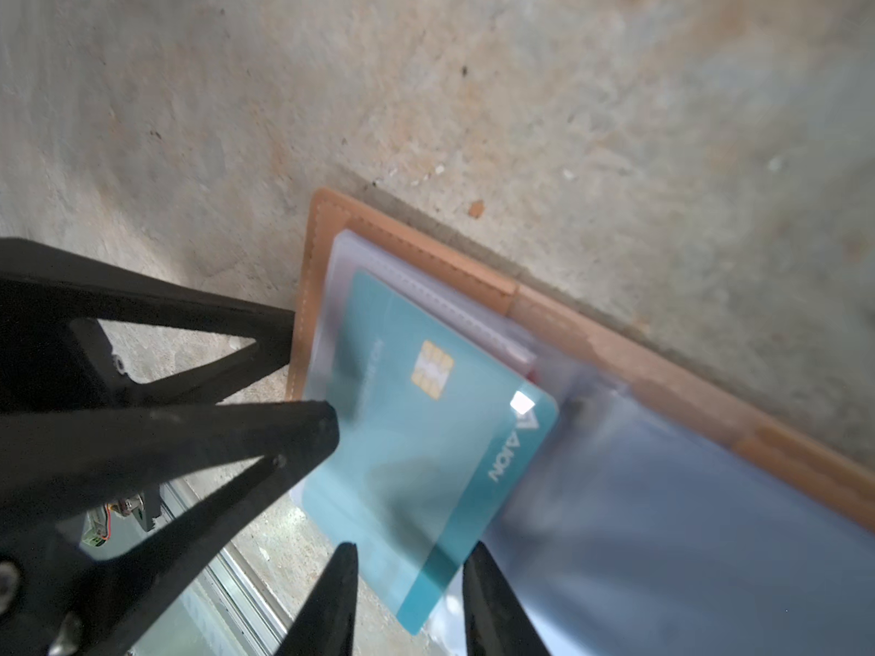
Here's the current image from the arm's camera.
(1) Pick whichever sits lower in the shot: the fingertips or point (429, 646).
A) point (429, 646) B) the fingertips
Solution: A) point (429, 646)
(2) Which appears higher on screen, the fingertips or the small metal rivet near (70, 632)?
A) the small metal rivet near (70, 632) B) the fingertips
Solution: B) the fingertips
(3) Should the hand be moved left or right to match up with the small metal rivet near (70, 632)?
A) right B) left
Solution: B) left
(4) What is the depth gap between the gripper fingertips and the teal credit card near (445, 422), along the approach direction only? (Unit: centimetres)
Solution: 1.0 centimeters.
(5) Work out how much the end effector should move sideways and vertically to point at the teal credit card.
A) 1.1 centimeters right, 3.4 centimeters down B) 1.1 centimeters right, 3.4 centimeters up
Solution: B) 1.1 centimeters right, 3.4 centimeters up
